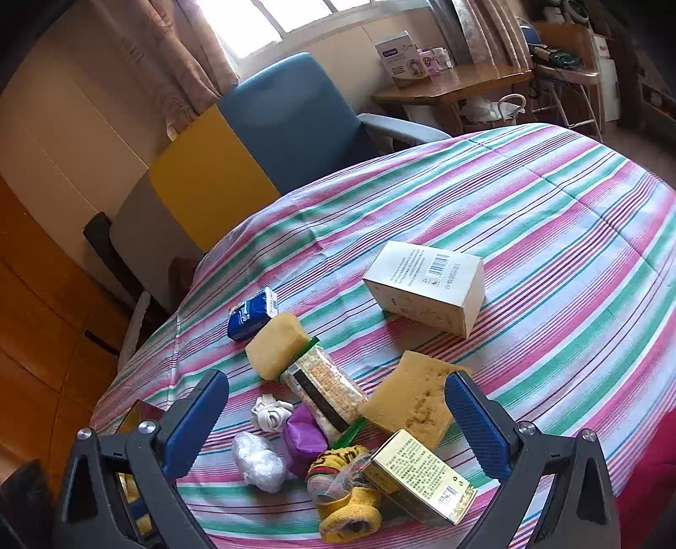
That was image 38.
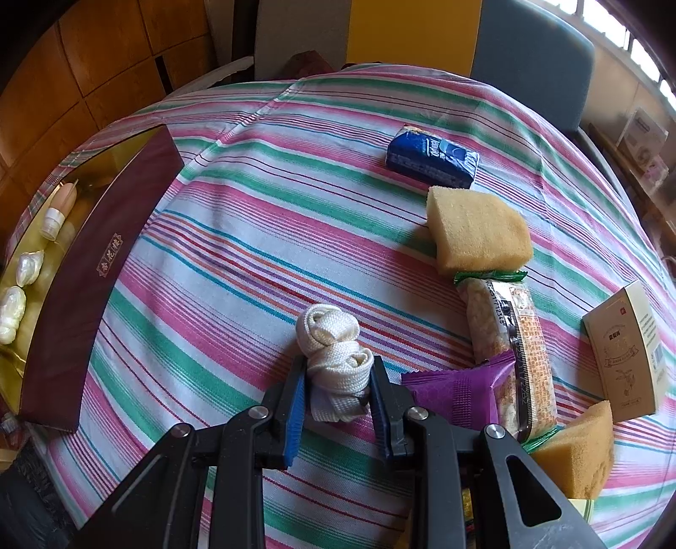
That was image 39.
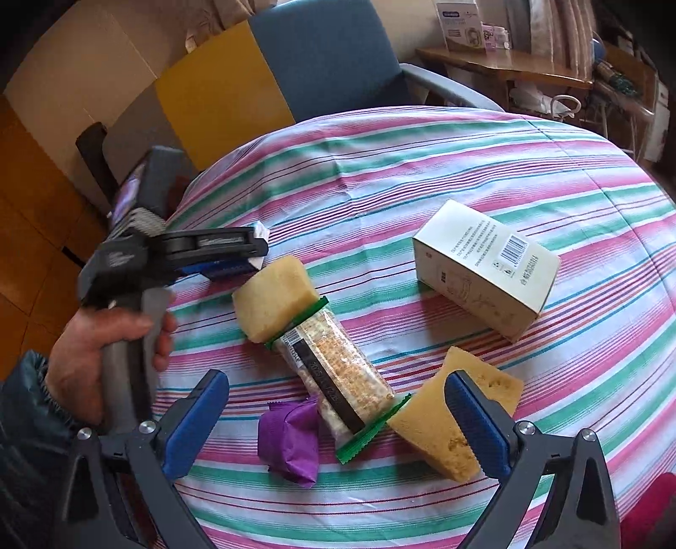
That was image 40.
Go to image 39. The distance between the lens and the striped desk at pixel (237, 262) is 0.15m.
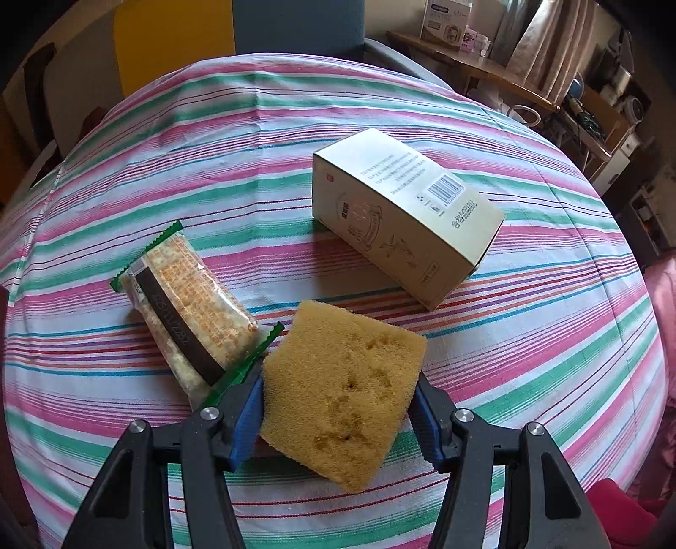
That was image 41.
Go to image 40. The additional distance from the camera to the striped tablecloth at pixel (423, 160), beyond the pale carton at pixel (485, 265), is 0.14m.
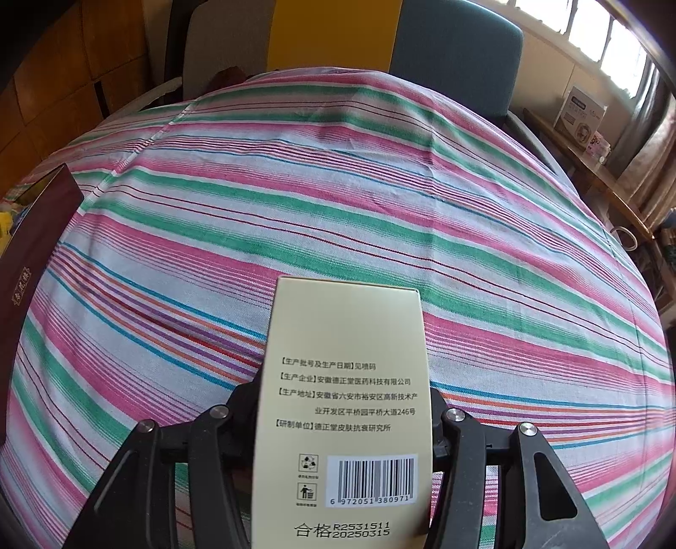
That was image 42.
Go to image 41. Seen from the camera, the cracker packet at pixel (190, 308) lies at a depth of 0.11m.
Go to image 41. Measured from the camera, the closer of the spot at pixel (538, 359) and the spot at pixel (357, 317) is the spot at pixel (357, 317).
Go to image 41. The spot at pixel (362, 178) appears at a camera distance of 0.11m.
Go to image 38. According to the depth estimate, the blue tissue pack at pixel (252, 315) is 0.32m from the camera.
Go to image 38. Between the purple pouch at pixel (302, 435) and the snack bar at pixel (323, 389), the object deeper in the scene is the snack bar.
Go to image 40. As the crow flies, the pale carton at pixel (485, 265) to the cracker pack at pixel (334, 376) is 0.12m.
